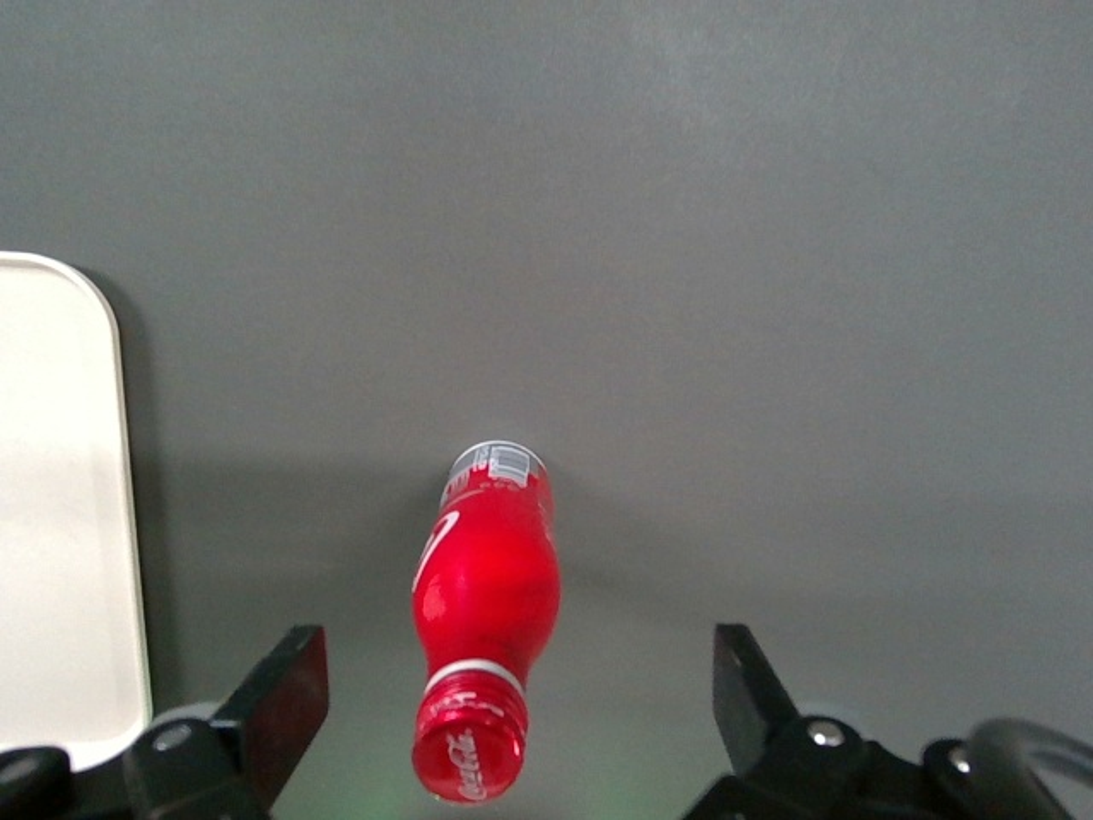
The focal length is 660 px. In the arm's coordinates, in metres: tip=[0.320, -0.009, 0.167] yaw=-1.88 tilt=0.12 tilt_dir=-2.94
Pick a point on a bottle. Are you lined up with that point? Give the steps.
Bottle: pixel (485, 629)
Spot straight below the gripper: (514, 534)
Error right in the image ≈ -0.008 m
Error up in the image ≈ -0.015 m
Image right, in the arm's axes = (cos(yaw), sin(yaw)) = (cos(-1.88), sin(-1.88)) = (-0.304, -0.953)
Image up, in the arm's axes = (-sin(yaw), cos(yaw)) = (0.953, -0.304)
Move = error right × image right + error up × image up = -0.008 × (-0.304, -0.953) + (-0.015) × (0.953, -0.304) = (-0.012, 0.012) m
New position = tip + move = (0.320, -0.009) + (-0.012, 0.012) = (0.308, 0.003) m
Distance to move = √((-0.012)² + 0.012²) = 0.017 m
Lined up (within 0.02 m)? 0.017 < 0.02, so yes
